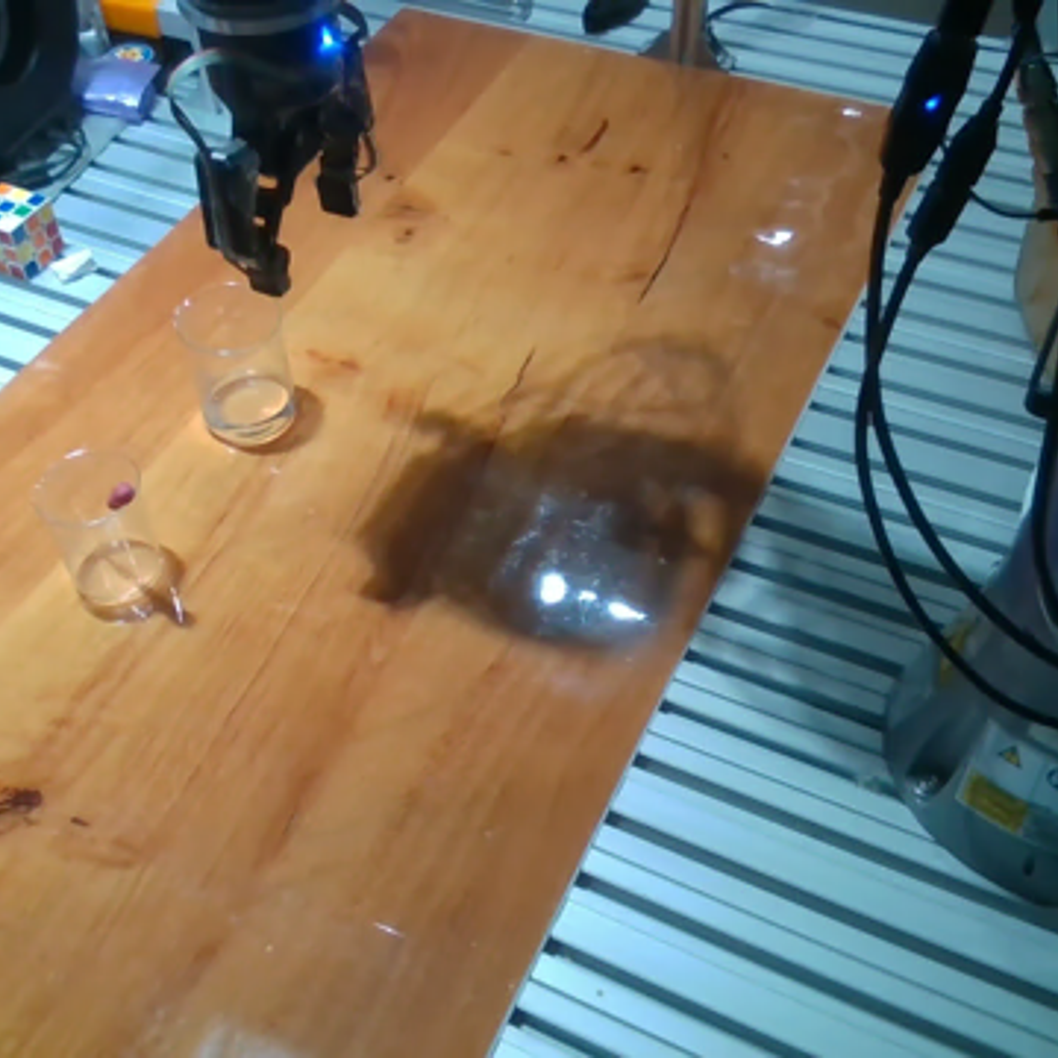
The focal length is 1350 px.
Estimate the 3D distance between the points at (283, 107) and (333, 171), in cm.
11.9
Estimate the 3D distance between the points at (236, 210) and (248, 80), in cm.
6.8
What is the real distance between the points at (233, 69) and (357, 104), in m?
0.12
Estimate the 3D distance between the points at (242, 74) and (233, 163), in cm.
4.5
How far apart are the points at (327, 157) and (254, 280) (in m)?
0.10
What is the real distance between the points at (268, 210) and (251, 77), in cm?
7.8
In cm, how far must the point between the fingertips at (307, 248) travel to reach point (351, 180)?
5.1
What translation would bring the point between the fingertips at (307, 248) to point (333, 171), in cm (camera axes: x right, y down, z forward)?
1.6, -4.9, 0.5
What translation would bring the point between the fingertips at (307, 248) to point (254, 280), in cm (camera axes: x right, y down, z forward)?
-2.6, 2.7, -4.0
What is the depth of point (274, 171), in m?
0.76
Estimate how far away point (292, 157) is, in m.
0.76
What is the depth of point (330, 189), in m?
0.86
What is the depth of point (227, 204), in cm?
73.8
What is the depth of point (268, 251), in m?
0.78
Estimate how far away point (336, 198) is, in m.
0.86
